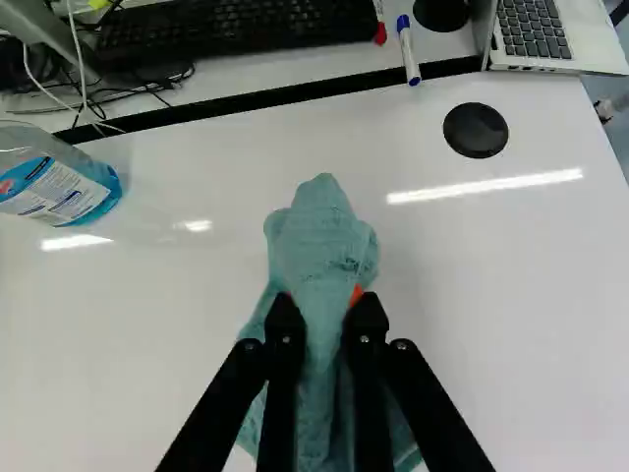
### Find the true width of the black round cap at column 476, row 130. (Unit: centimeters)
That'd be about 9.2 centimeters.

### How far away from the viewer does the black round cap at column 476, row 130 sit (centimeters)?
33.3 centimeters or so.

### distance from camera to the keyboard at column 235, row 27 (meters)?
Roughly 0.346 meters from the viewpoint.

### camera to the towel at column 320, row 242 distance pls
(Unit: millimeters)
It's about 142 millimeters away.

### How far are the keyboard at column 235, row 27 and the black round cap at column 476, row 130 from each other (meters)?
0.387 meters or so.

